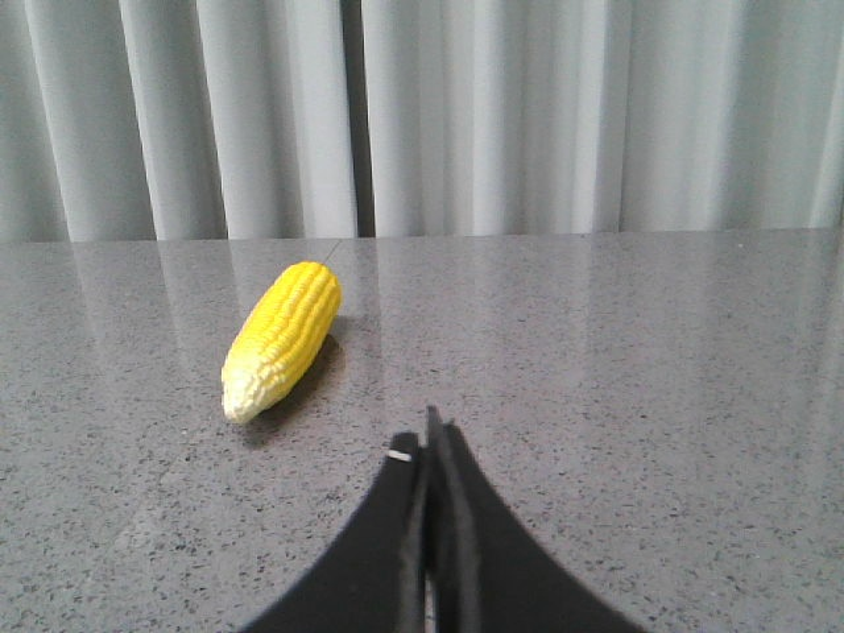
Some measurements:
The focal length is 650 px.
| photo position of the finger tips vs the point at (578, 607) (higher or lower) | higher |
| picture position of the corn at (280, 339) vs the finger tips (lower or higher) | higher |
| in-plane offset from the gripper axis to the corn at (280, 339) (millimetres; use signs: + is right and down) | [-81, 76] |
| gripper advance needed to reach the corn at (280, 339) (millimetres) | 232 |
